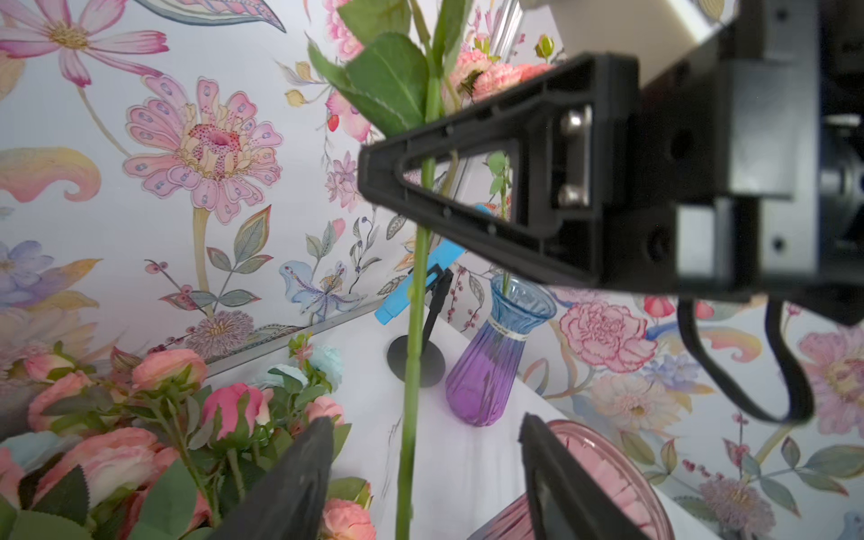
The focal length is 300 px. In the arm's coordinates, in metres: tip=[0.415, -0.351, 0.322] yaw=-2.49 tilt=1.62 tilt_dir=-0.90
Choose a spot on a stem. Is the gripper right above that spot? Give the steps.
Stem: at (82, 94)
Where the gripper would land: (399, 498)
Gap right in the picture ≈ -0.300 m
Gap up in the picture ≈ 0.211 m
Picture right, in the arm's axes = (cos(yaw), sin(yaw)) = (cos(-2.49), sin(-2.49)) = (-0.795, -0.606)
Picture up, in the arm's axes = (-sin(yaw), cos(yaw)) = (0.606, -0.795)
Move = gap right · picture right + gap up · picture up = -0.300 · (-0.795, -0.606) + 0.211 · (0.606, -0.795) = (0.366, 0.014) m
New position = tip + move = (0.415, -0.351) + (0.366, 0.014) = (0.781, -0.337) m
Distance to move = √(0.366² + 0.014²) = 0.366 m
Lined up (within 0.02 m)? 0.366 ≥ 0.02, so no
